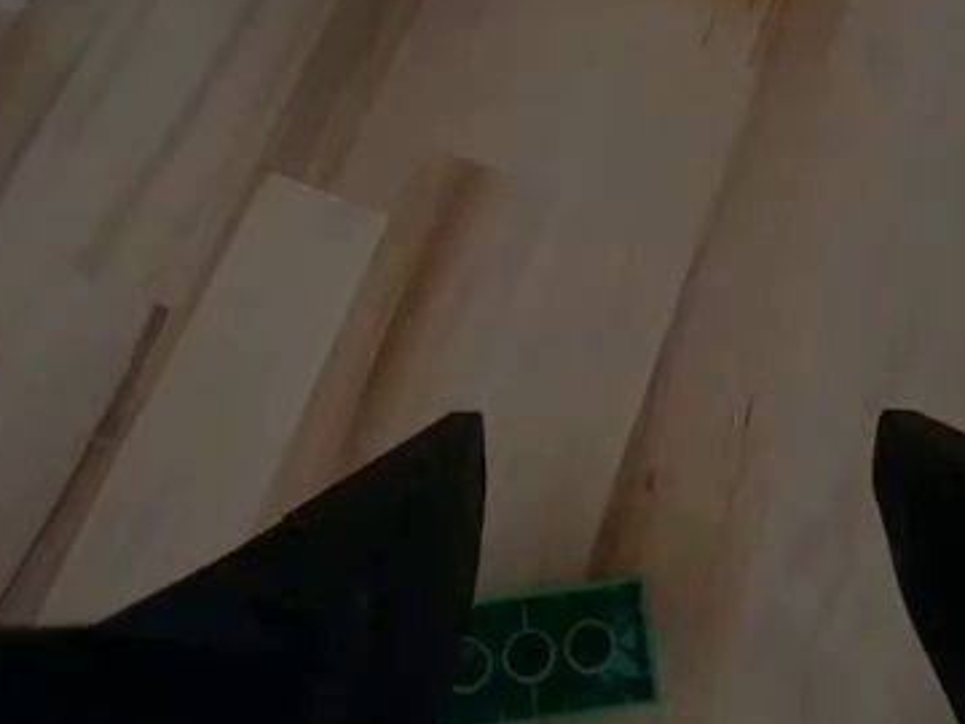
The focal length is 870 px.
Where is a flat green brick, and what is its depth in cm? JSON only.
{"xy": [548, 647], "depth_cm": 22.2}
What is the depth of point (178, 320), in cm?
25.7
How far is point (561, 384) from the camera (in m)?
0.26
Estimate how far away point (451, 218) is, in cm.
27.1
